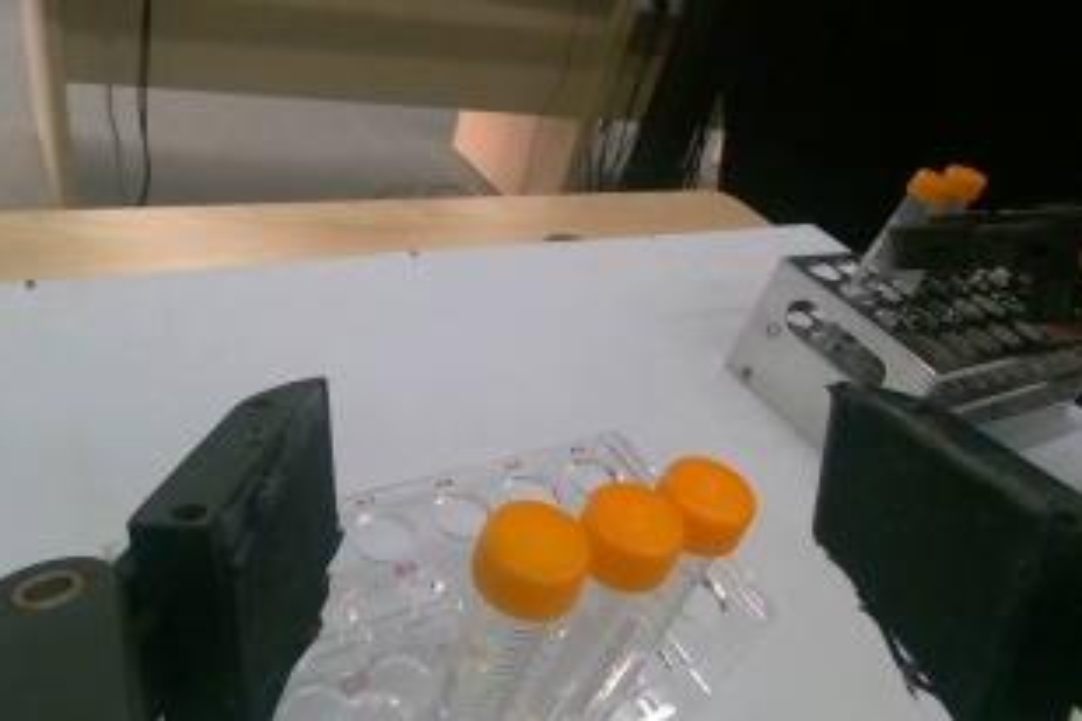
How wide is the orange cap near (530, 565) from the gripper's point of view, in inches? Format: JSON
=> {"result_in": 0.8}
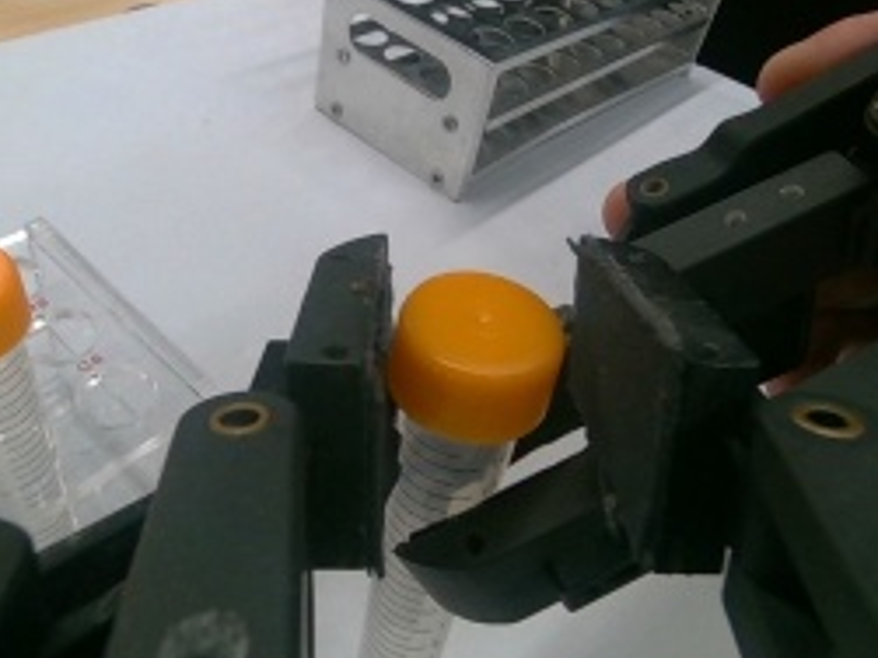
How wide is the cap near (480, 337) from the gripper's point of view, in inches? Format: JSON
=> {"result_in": 0.8}
